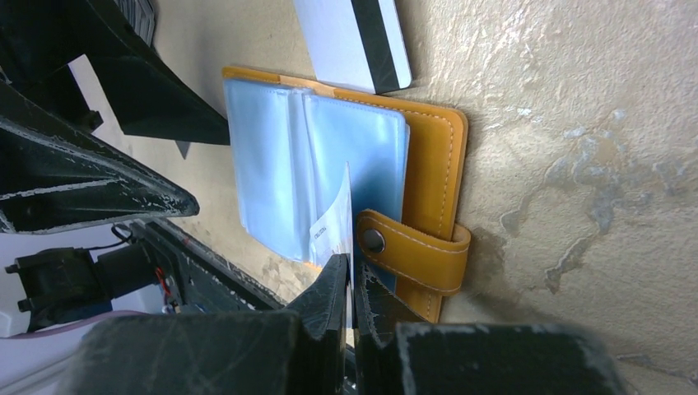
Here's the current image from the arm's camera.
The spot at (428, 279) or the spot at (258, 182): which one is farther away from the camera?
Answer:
the spot at (258, 182)
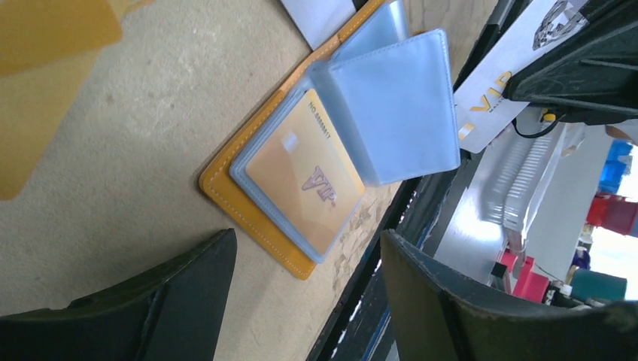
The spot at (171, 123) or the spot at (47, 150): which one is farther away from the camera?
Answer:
the spot at (171, 123)
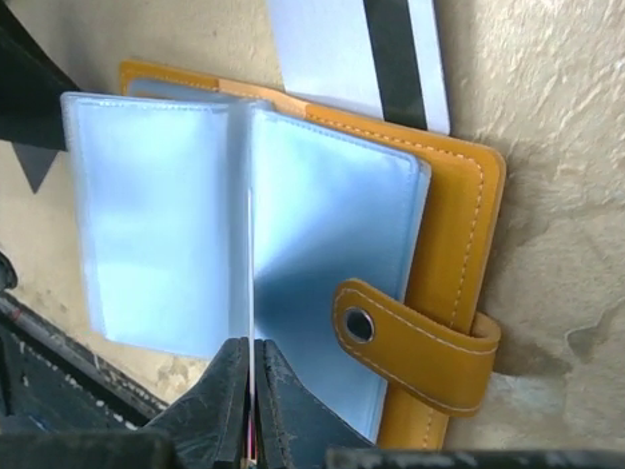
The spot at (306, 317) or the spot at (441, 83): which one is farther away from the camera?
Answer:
the spot at (306, 317)
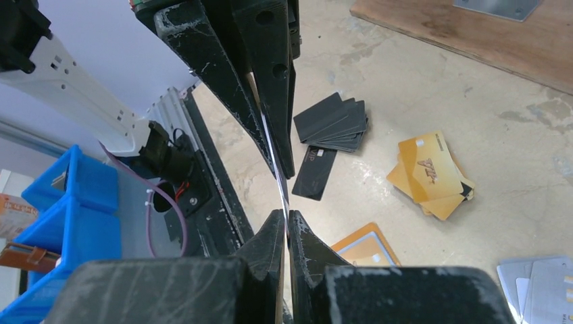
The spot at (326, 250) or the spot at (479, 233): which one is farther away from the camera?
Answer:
the spot at (479, 233)
